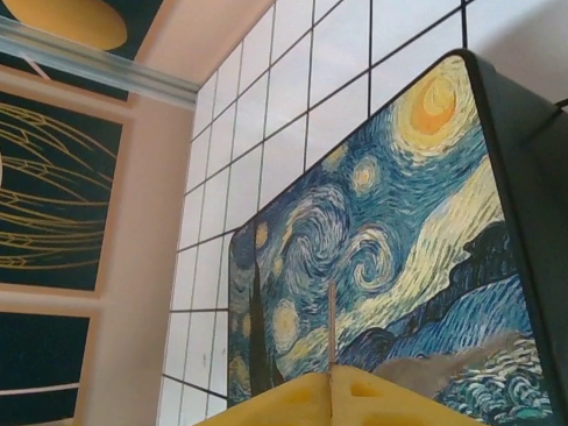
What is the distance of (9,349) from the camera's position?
0.72 meters

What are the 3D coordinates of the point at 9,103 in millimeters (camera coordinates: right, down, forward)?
(-448, -180, 788)

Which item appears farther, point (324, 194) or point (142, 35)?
point (142, 35)

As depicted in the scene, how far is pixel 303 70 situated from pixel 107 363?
0.58 m

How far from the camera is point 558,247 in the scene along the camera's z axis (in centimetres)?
15.7

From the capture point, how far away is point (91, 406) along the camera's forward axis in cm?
75.8

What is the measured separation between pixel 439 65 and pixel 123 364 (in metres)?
0.75

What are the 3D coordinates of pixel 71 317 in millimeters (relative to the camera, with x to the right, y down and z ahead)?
(-344, 170, 768)

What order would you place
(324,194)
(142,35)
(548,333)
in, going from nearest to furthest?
(548,333), (324,194), (142,35)

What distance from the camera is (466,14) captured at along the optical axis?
0.30 metres

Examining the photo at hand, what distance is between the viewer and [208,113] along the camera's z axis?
0.78 meters

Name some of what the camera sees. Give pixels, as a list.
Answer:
- key [332, 319]

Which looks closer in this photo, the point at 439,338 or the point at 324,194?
the point at 439,338

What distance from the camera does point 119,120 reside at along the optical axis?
0.87 metres

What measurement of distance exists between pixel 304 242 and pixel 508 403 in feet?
0.49

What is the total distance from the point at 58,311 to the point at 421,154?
2.394 ft

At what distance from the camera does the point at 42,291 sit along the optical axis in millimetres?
756

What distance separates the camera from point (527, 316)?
5.48 inches
